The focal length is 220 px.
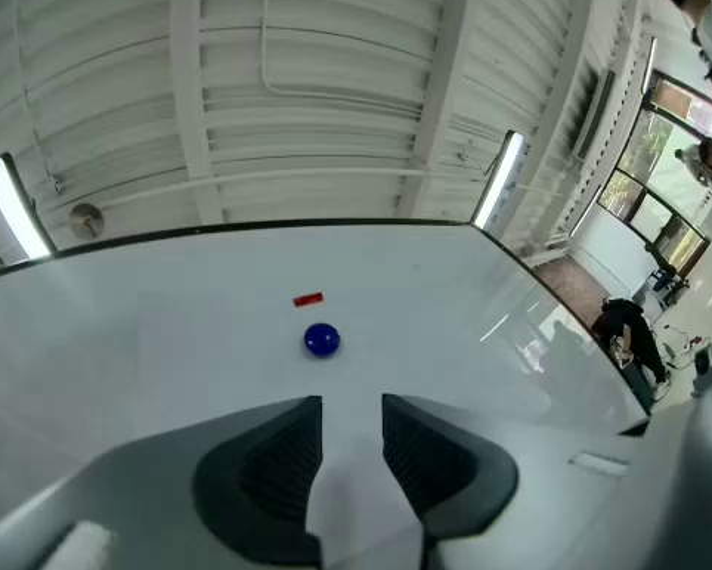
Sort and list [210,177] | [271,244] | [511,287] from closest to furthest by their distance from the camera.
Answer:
[271,244], [511,287], [210,177]

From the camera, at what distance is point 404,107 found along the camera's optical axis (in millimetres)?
1275

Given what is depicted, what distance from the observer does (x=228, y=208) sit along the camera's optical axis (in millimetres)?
1291

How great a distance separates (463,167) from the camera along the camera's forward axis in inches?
71.99

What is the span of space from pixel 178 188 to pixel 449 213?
7.466ft

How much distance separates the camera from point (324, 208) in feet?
5.280

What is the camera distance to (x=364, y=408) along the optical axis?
0.139 meters

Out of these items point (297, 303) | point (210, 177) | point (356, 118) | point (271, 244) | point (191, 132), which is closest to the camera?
point (297, 303)

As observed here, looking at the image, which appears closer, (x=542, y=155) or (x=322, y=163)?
(x=322, y=163)

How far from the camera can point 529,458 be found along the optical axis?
0.401ft

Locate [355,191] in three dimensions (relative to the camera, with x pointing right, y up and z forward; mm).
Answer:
(-4, 710, 1609)

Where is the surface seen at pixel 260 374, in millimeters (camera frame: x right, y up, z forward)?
(-65, -62, 140)

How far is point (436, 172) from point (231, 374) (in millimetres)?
1790

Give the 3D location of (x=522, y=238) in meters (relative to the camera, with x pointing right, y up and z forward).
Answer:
(2.852, 0.801, 3.297)

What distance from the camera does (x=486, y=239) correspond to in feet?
1.362

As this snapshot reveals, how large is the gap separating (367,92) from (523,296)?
147.4 cm

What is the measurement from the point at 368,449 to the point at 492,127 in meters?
2.484

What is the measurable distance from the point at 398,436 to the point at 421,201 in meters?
1.812

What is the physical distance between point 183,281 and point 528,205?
12.695 feet

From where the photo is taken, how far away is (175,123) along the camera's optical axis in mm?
818

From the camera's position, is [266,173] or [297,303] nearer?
[297,303]

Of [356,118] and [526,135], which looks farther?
[526,135]

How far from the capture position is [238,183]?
121.5 centimetres
